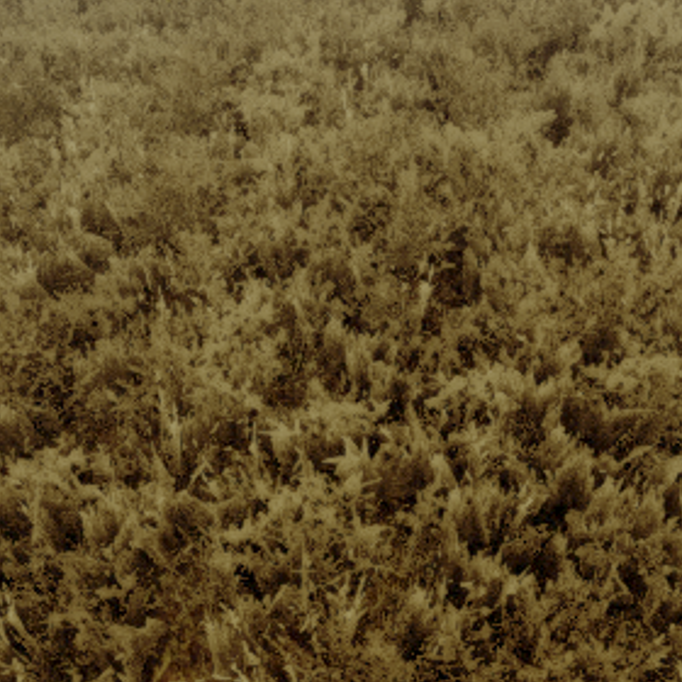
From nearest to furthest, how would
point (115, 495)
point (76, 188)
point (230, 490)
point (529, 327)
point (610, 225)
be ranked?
point (115, 495), point (230, 490), point (529, 327), point (610, 225), point (76, 188)

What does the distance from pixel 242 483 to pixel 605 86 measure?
12.4 feet

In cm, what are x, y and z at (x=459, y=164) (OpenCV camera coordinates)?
(71, -107, 456)

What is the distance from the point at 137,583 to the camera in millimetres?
3330

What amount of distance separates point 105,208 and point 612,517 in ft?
10.9

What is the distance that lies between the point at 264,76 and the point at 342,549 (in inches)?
140

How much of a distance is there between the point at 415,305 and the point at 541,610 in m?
1.61

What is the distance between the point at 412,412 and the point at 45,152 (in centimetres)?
334

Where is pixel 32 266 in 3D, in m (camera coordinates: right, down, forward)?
(-1.73, -0.44, 4.39)

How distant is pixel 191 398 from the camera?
3736 millimetres

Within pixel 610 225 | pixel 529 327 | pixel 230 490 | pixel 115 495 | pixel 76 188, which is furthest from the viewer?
pixel 76 188

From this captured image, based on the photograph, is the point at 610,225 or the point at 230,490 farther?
the point at 610,225

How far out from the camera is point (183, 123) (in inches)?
205

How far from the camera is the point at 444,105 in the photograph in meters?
5.48

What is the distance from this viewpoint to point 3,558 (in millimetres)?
3335

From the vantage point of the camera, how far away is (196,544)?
3.41m

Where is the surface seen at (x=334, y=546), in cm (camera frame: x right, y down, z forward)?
(-2, 84, 334)

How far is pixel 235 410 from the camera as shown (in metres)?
3.61

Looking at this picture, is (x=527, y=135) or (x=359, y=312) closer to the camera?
(x=359, y=312)

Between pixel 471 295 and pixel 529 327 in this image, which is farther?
pixel 471 295

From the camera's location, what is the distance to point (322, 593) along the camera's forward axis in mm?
3288

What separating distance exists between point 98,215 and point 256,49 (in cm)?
202

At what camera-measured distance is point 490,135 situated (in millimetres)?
4857
